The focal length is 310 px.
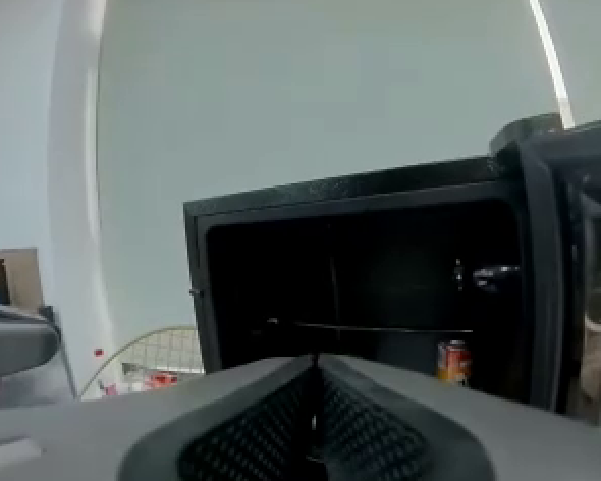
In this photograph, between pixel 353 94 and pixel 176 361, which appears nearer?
pixel 353 94

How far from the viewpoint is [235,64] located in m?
0.971

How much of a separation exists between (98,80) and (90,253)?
74.7 cm

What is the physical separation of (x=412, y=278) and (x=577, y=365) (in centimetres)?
42.3

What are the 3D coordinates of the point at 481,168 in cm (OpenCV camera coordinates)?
(13.8, -5.3, 20.7)

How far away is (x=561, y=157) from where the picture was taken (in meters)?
0.124

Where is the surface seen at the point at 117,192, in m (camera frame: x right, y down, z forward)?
(-0.729, -0.177, 1.119)

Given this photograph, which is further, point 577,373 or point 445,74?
point 445,74

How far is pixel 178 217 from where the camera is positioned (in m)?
1.070

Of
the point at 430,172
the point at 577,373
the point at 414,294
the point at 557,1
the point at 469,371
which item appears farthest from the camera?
the point at 557,1

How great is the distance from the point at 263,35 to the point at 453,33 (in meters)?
0.656

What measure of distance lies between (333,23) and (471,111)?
55.2 cm

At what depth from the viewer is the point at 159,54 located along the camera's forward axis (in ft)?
3.379

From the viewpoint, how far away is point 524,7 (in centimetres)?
74.3

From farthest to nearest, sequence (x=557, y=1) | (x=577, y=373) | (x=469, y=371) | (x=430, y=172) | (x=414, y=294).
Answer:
(x=557, y=1) → (x=414, y=294) → (x=469, y=371) → (x=430, y=172) → (x=577, y=373)

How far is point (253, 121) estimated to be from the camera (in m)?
0.979

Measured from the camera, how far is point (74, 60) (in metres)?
1.000

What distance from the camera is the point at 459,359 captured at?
47.3 centimetres

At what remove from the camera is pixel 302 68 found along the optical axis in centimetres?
92.8

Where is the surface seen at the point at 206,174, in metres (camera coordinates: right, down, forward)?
(-0.328, -0.226, 1.032)

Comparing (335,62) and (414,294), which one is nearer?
(414,294)

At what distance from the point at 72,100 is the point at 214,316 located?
1.223 m
